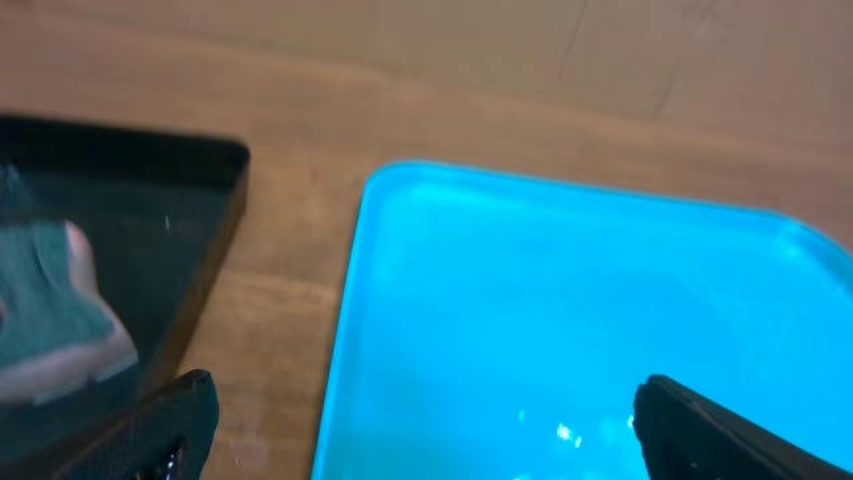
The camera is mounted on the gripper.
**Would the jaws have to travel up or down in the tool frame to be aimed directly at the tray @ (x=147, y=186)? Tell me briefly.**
The gripper should go down.

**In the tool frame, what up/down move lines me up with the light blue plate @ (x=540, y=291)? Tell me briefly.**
Shift 8.7 cm down.

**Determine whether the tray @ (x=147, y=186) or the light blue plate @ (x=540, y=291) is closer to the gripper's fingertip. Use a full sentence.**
Of the light blue plate @ (x=540, y=291) and the tray @ (x=147, y=186), the fingertips are closer to the light blue plate.

